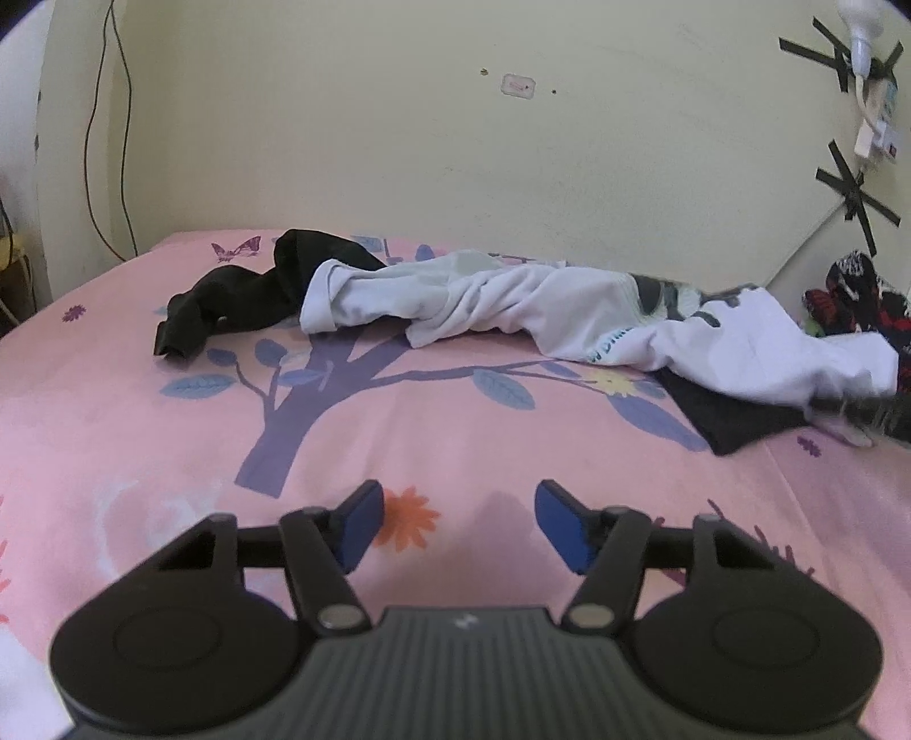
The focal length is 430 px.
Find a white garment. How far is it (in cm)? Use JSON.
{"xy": [583, 314], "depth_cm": 27.0}
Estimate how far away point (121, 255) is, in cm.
37.4
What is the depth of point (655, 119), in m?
0.324
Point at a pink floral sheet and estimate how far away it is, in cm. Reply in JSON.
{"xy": [121, 445], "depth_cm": 15.0}
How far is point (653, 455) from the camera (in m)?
0.212
